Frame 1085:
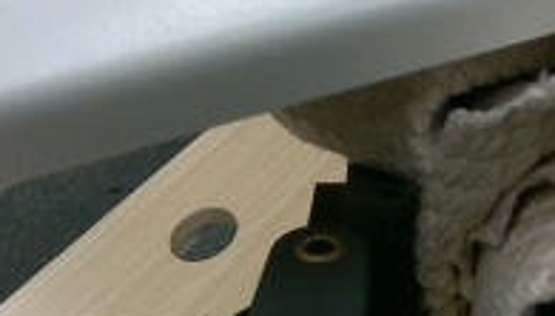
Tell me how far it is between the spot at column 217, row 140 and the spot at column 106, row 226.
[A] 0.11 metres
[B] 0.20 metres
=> [A] 0.11 metres
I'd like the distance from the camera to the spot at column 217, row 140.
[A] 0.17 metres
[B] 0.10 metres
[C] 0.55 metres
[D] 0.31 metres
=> [C] 0.55 metres
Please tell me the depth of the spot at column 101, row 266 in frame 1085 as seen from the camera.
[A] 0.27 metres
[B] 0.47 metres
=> [B] 0.47 metres
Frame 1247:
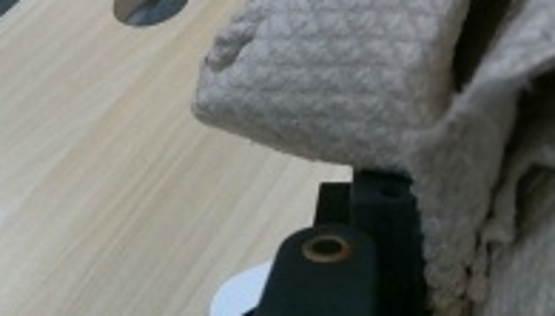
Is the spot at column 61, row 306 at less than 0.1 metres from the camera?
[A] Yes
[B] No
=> [B] No
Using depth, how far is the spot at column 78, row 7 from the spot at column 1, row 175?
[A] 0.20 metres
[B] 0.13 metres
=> [B] 0.13 metres
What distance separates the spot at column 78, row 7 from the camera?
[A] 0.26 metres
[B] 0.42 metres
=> [B] 0.42 metres
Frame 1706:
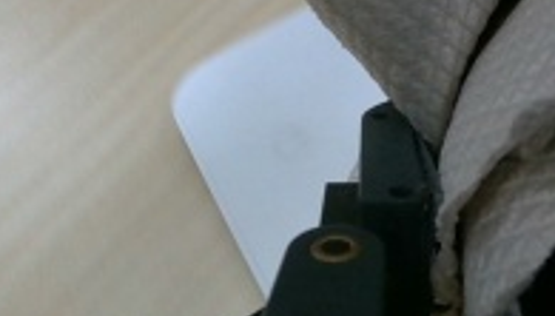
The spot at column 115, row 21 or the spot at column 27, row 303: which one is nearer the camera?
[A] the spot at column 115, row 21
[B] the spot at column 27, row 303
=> [B] the spot at column 27, row 303
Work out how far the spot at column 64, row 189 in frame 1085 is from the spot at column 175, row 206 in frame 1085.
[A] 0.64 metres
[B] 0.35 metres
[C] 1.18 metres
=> [C] 1.18 metres
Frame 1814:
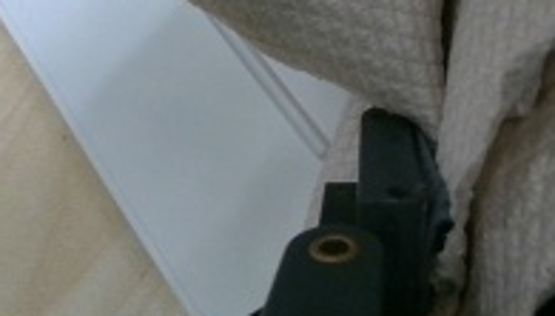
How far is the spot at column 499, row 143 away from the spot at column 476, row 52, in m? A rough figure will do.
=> 0.01 metres
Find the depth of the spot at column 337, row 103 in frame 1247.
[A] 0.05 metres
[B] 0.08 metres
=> [B] 0.08 metres
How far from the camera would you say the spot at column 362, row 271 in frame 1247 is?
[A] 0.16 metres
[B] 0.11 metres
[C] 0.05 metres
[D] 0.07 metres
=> [D] 0.07 metres
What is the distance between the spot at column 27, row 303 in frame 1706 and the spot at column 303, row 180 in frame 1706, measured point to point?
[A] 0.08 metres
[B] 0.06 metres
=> [A] 0.08 metres
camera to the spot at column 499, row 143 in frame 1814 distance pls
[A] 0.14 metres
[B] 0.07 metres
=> [B] 0.07 metres
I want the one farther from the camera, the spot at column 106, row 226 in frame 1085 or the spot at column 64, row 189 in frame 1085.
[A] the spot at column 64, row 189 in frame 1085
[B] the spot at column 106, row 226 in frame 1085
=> [A] the spot at column 64, row 189 in frame 1085
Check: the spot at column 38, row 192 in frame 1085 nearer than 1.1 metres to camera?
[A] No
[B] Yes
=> [A] No
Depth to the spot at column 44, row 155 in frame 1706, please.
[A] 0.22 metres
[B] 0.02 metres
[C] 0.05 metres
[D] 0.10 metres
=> [A] 0.22 metres
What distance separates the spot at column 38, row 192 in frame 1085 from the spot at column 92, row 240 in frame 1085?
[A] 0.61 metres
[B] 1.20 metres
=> [B] 1.20 metres
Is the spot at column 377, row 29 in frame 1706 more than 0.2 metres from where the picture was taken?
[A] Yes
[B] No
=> [B] No
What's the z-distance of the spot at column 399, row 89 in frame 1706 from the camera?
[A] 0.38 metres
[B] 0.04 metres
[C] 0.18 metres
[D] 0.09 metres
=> [D] 0.09 metres
